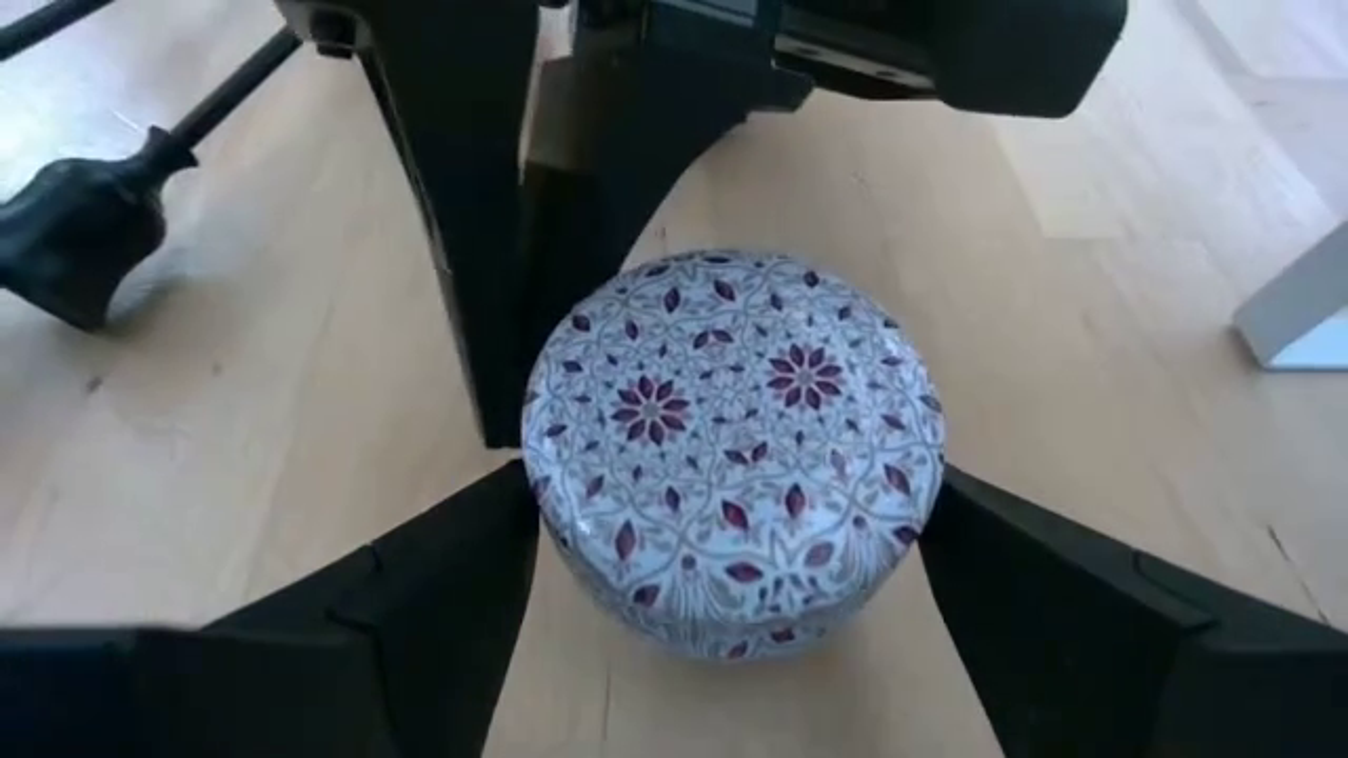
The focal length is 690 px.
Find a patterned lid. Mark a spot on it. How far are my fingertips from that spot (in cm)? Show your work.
Where the fingertips would meet: pixel (737, 490), depth ≈ 10.9 cm
Patterned lid: pixel (738, 424), depth ≈ 8.9 cm
Ahead = object depth − fingertip depth = 8.9 − 10.9 = -2.0 cm
Right of the fingertips ≈ -0.2 cm
Down from the fingertips ≈ -1.2 cm
Total distance = √(ahead² + right² + down²) = √((-2.0)² + (-0.2)² + (-1.2)²) = 2.3 cm
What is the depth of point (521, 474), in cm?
9.8
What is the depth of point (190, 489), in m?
0.132
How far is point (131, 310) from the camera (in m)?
0.156
